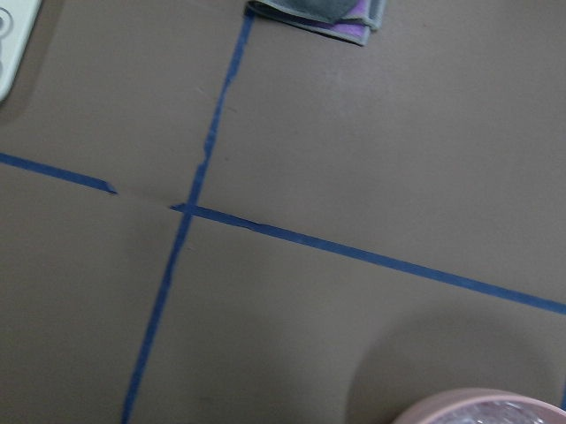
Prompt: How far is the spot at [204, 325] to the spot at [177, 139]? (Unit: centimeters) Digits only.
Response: 18.5

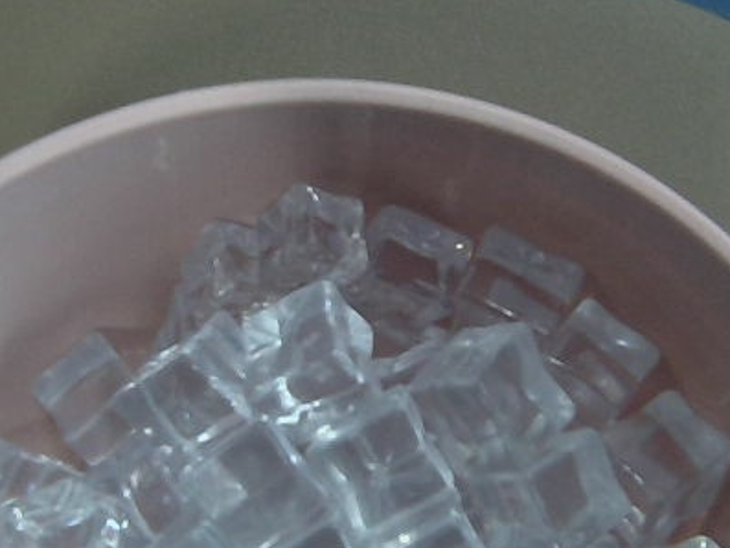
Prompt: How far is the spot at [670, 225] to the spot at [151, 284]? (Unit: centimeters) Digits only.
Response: 11.0

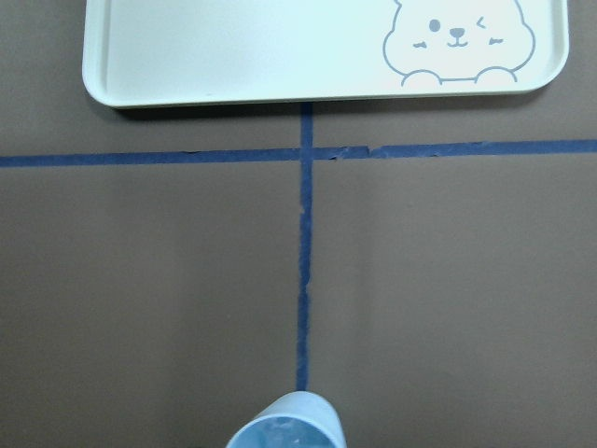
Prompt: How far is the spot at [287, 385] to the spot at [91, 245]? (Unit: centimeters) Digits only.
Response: 19.6

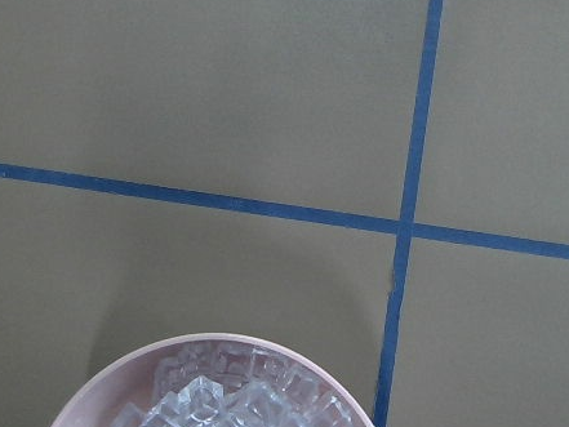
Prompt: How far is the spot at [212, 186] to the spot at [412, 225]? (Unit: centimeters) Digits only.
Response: 14.5

